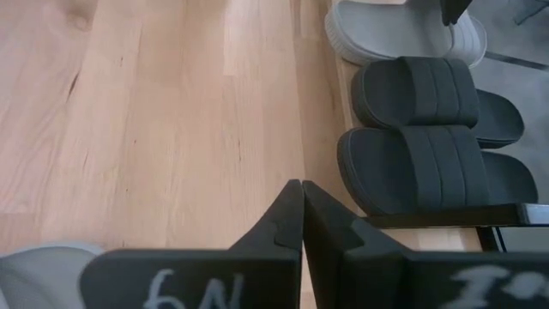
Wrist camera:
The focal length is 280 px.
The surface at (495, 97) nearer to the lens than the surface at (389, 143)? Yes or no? no
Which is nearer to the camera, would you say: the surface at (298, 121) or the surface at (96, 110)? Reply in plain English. Of the surface at (298, 121) and the surface at (96, 110), the camera is closer to the surface at (96, 110).
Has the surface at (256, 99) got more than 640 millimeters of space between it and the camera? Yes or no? no
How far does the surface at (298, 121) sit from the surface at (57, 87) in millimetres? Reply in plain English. distance from the surface at (57, 87) to the surface at (298, 121) is roughly 246 millimeters
